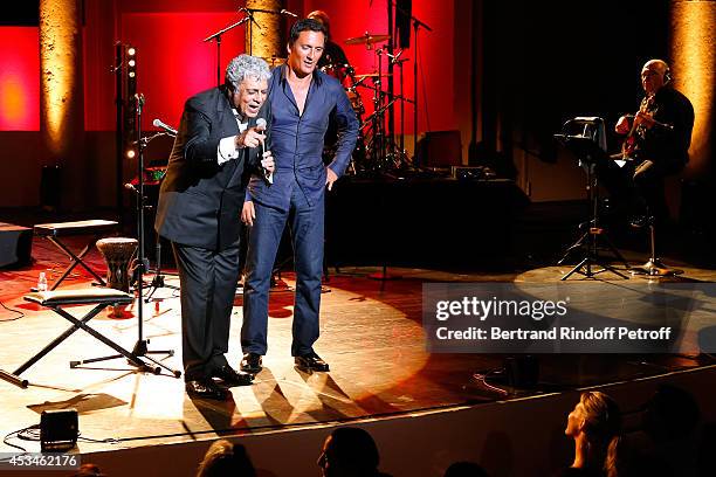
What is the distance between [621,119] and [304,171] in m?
4.76

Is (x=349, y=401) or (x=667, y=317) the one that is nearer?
(x=349, y=401)

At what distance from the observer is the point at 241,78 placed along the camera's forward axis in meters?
4.90

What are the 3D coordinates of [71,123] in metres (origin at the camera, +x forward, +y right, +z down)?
(14.41, -4.01, -1.62)

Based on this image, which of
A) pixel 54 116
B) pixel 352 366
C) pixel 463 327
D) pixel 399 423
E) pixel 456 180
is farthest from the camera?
pixel 54 116

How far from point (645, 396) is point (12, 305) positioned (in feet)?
15.0

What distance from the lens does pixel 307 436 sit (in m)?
4.56

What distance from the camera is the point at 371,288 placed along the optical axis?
841 cm

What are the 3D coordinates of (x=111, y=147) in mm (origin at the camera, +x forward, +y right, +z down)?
(15203, -3643, -1341)

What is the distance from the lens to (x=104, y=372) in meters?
5.58

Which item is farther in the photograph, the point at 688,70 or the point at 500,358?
the point at 688,70

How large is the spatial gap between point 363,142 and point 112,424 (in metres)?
7.25

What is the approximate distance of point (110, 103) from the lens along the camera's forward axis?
1533 cm

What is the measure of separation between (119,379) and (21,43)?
1129cm

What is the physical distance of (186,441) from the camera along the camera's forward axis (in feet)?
14.3

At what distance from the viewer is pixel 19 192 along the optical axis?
15.3 m

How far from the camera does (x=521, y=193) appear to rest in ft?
35.2

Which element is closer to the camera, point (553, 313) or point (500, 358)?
point (500, 358)

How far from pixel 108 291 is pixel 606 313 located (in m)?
3.53

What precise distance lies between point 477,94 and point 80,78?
5.55m

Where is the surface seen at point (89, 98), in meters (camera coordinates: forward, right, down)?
(15.31, -4.00, -2.08)

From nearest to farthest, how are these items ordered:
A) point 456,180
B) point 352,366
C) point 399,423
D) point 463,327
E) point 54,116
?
point 399,423 < point 352,366 < point 463,327 < point 456,180 < point 54,116

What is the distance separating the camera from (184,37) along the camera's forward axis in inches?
599
